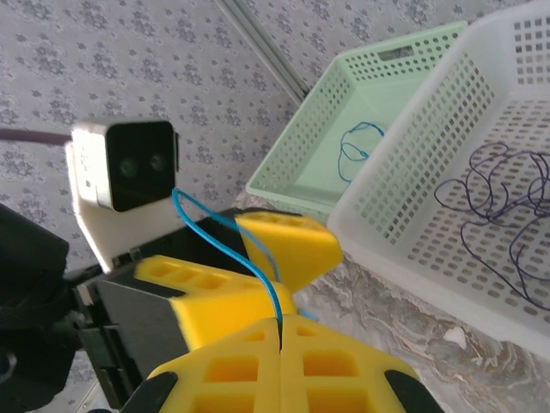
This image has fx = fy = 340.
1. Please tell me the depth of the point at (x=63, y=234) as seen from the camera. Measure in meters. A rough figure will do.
Around 0.62 m
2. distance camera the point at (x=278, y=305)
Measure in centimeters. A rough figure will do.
Around 10 cm
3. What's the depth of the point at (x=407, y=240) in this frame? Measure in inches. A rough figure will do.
Around 16 in
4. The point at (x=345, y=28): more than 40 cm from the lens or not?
Yes
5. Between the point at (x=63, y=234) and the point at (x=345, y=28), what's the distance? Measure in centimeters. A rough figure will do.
Around 66 cm
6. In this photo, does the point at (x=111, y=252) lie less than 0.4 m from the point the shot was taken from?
Yes
